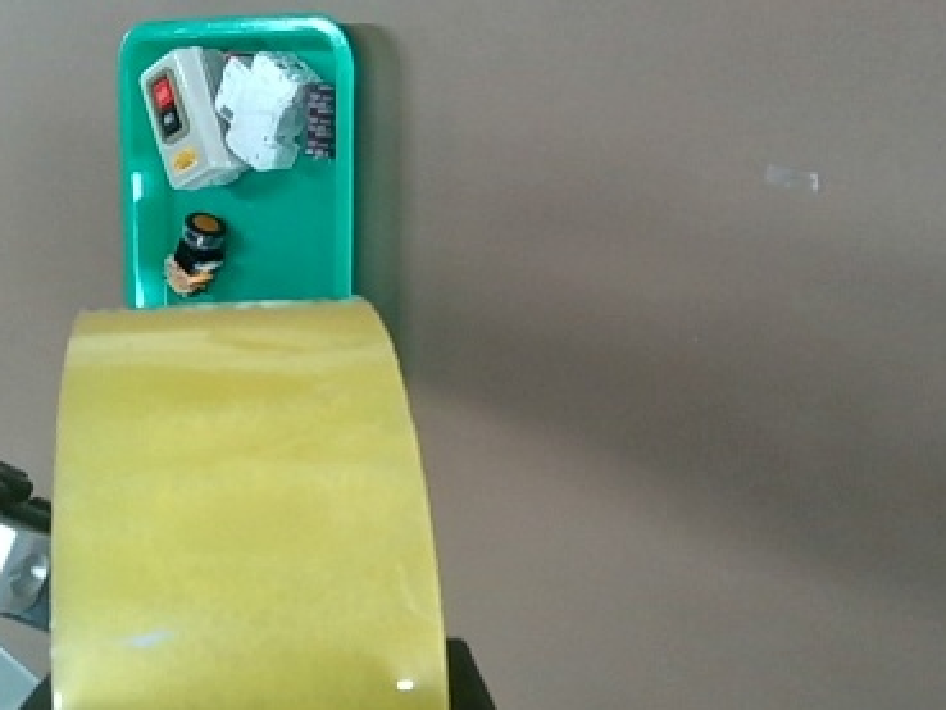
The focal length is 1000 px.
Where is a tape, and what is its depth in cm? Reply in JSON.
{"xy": [249, 649], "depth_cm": 12.4}
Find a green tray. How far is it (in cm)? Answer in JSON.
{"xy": [290, 219], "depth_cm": 76.6}
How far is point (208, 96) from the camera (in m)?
0.748
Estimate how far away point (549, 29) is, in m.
0.599
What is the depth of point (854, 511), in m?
0.531
